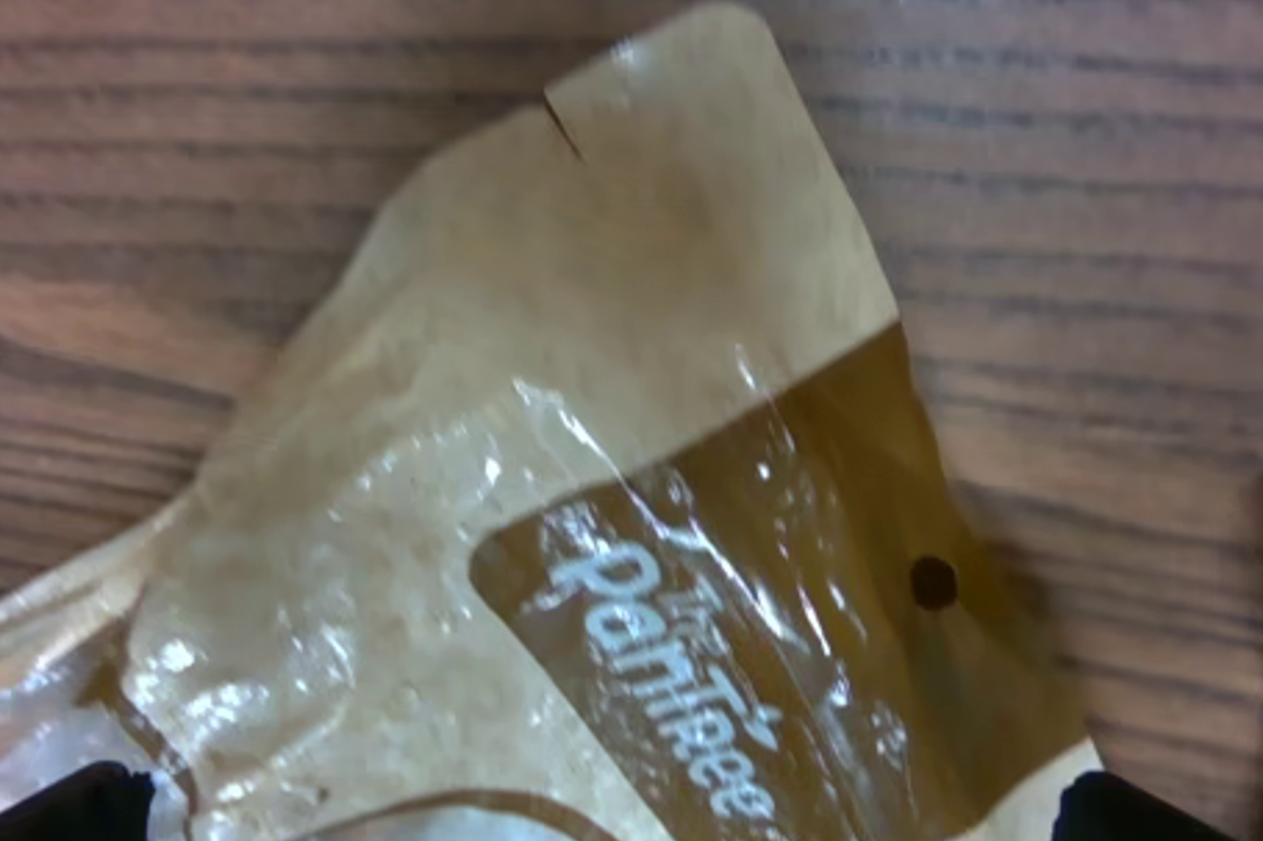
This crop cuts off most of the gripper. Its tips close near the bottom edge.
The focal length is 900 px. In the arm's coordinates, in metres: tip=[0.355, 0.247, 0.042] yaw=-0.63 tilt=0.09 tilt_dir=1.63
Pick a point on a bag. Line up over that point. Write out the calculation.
Bag: pixel (662, 628)
Going straight down, the gripper lands at: (638, 661)
Error right in the picture ≈ 0.004 m
Error up in the picture ≈ 0.005 m
Picture right, in the arm's axes = (cos(yaw), sin(yaw)) = (cos(-0.63), sin(-0.63)) = (0.808, -0.589)
Picture up, in the arm's axes = (-sin(yaw), cos(yaw)) = (0.589, 0.808)
Move = error right · picture right + error up · picture up = 0.004 · (0.808, -0.589) + 0.005 · (0.589, 0.808) = (0.006, 0.002) m
Goal = tip + move = (0.355, 0.247) + (0.006, 0.002) = (0.361, 0.249) m
Distance to move = √(0.006² + 0.002²) = 0.006 m
Lined up already (within 0.02 m)? 0.006 < 0.02, so yes
